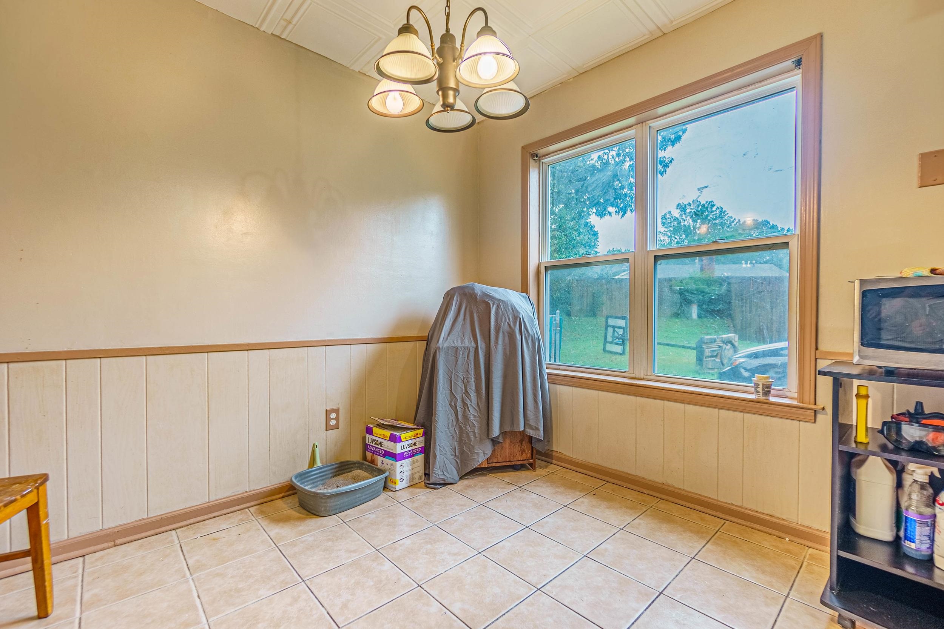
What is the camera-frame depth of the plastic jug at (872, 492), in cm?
151.1
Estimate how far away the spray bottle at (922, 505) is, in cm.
140.9
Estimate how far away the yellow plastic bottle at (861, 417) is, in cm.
151.1
